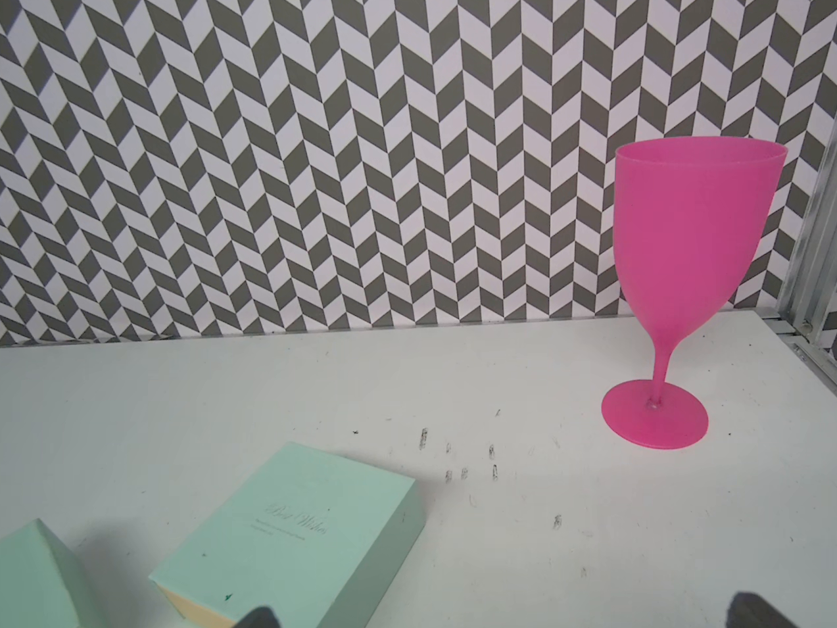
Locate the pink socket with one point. Not in frame
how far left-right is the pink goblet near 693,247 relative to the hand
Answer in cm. 12.0 centimetres to the right
